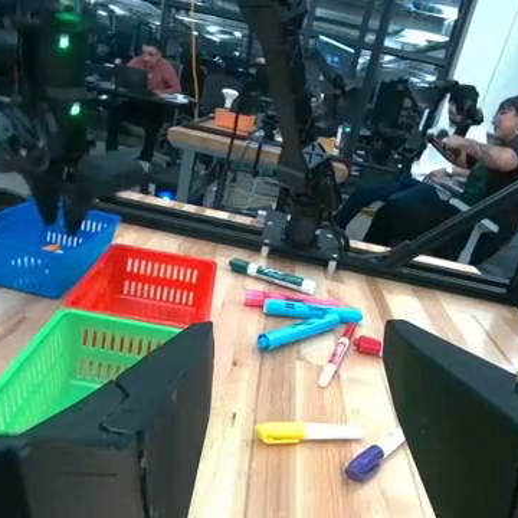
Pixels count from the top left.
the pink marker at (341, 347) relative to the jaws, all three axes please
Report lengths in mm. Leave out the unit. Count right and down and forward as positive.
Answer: [+74, +194, +334]
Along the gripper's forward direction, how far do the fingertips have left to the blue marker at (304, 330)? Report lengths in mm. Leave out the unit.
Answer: 346
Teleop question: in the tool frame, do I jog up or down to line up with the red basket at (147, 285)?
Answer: down
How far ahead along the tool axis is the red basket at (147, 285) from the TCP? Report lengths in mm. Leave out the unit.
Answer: 374
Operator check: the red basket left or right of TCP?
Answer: left
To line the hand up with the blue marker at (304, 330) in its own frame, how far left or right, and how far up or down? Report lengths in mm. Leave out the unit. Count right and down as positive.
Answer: [+35, +180]
